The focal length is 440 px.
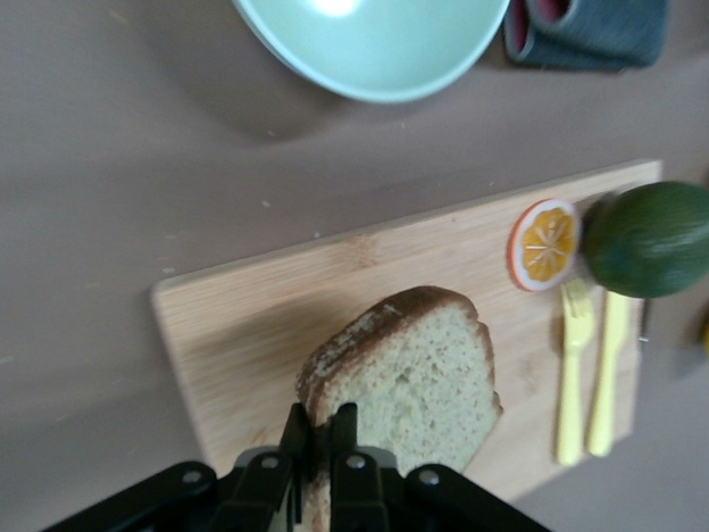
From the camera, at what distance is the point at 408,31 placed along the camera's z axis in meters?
0.192

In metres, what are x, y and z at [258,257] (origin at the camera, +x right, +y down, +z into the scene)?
(-0.047, -0.004, 0.214)

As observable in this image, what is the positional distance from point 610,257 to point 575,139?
8.3 cm

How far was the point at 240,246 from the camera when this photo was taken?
21.4cm

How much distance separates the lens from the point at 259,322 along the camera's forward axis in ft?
0.701

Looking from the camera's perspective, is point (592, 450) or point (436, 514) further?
point (592, 450)

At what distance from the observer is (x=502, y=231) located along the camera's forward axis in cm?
25.9

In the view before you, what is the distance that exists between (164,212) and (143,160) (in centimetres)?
2.3

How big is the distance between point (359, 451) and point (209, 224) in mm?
129

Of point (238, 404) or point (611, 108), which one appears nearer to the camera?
point (238, 404)

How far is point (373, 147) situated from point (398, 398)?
0.426ft

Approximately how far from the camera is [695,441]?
46.0 centimetres

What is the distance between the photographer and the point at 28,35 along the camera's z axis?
163mm

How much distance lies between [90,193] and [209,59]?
7.6 centimetres

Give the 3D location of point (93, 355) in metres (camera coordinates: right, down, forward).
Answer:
(-0.119, 0.041, 0.199)

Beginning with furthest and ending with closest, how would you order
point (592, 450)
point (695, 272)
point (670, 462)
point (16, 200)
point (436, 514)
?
point (670, 462)
point (592, 450)
point (695, 272)
point (16, 200)
point (436, 514)

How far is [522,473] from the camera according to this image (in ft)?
1.091

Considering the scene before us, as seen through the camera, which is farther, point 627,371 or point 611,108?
point 627,371

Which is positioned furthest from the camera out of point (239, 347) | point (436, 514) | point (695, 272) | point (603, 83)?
point (603, 83)

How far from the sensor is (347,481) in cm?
10.9

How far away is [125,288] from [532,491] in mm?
349

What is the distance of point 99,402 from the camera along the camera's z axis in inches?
8.07

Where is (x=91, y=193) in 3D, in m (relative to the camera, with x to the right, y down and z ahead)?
(-0.110, -0.030, 0.183)
